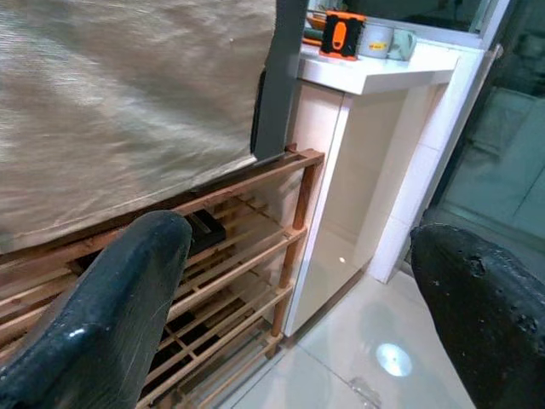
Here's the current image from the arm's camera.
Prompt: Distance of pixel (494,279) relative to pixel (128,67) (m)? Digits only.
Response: 0.324

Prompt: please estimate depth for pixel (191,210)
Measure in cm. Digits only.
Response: 43.8

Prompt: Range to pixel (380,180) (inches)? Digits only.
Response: 35.1

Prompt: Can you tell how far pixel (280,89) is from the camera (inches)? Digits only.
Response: 19.4

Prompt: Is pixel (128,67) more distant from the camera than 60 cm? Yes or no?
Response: no

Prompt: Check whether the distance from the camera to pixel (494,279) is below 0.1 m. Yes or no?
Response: yes

